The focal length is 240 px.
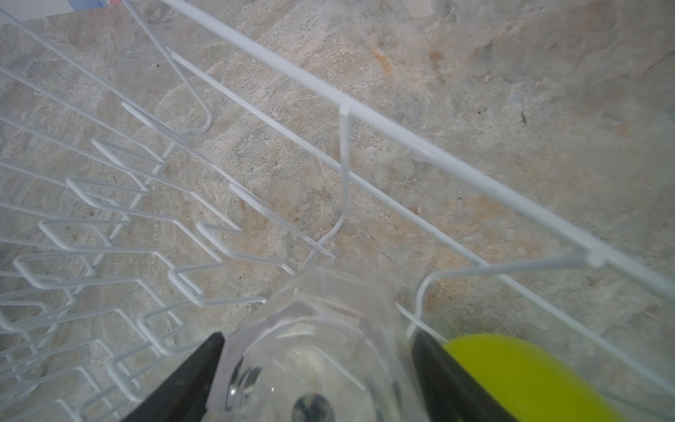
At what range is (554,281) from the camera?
0.525 feet

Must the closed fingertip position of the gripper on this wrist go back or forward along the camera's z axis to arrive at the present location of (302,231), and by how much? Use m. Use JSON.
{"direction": "forward", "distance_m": 0.099}

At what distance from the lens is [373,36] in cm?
20.9

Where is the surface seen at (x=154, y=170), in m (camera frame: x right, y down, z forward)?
(-0.157, -0.037, 0.226)

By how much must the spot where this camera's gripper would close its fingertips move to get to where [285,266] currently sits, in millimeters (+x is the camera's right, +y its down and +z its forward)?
(-26, -9, 97)

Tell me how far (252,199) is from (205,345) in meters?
0.130

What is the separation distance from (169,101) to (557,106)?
0.333m

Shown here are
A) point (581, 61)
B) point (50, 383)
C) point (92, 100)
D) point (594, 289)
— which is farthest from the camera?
point (92, 100)

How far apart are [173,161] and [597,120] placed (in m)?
0.342

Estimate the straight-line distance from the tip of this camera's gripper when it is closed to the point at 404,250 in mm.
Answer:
109

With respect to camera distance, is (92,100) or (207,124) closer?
(207,124)

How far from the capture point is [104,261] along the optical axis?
8.70 inches

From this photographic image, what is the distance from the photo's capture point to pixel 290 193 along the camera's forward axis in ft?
0.657

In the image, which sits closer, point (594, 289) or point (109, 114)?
point (594, 289)

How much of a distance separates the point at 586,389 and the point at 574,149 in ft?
0.478

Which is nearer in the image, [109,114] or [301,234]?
[301,234]

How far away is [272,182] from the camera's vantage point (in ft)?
0.671

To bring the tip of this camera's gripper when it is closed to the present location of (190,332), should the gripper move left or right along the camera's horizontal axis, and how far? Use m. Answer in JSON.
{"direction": "left", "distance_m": 0.106}

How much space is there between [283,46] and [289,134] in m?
0.085

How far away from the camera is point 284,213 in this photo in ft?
0.652

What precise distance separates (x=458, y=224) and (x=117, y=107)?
0.339m

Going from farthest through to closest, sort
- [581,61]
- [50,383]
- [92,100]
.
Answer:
[92,100]
[50,383]
[581,61]

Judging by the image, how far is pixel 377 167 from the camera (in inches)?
7.53

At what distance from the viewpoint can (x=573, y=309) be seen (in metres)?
0.156

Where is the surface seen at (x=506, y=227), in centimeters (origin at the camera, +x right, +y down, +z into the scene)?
(13.5, 1.1, 17.0)

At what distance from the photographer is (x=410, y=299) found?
0.567 feet

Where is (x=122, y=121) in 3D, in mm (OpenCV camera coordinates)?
(-201, -87, 242)
